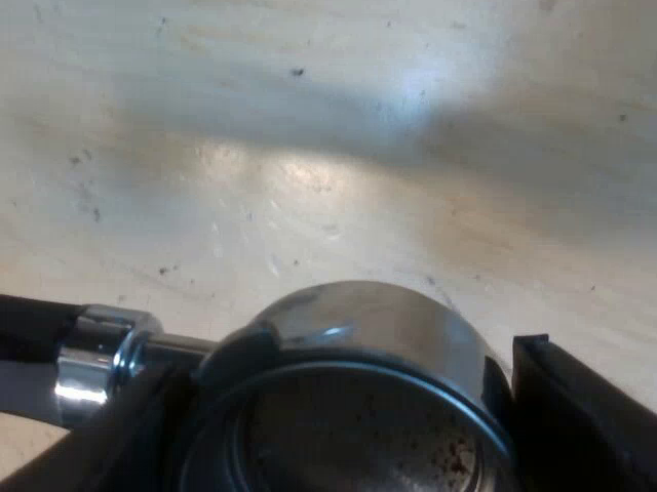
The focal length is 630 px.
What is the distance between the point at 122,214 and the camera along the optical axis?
26.0cm

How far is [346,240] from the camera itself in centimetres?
23.5

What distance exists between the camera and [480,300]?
0.750 feet

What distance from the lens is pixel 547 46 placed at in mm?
194

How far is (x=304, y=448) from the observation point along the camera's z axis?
0.12 metres

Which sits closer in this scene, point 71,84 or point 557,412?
point 557,412

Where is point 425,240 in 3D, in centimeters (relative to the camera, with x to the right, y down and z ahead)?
(3.2, -0.6, 22.7)

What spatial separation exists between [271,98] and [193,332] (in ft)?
0.35

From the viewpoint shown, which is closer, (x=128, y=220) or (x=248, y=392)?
(x=248, y=392)

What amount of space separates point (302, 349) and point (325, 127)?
0.14 m

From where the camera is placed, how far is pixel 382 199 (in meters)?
0.23

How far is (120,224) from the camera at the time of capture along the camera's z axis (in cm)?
26.2

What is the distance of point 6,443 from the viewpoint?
329mm

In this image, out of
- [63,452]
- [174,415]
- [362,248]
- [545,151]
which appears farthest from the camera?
[362,248]

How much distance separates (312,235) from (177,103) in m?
0.07

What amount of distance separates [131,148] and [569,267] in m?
0.17

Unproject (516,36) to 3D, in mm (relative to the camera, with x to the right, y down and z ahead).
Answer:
(55, -69, 196)

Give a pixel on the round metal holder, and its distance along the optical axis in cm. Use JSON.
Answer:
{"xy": [359, 333], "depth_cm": 9.7}
